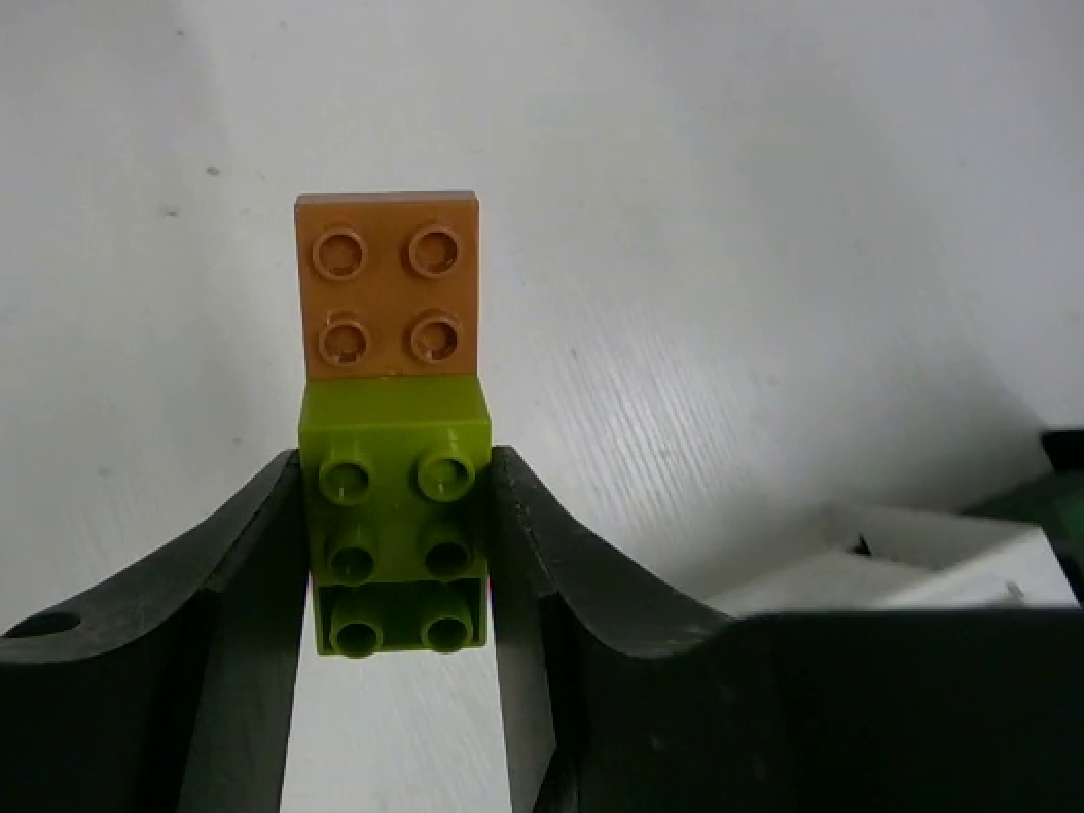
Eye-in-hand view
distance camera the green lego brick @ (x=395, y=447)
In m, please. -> 0.133 meters
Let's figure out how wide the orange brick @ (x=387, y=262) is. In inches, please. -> 1.2 inches
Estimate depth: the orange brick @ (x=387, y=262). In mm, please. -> 140 millimeters
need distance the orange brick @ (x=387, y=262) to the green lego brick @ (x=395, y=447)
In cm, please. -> 3.2 centimeters
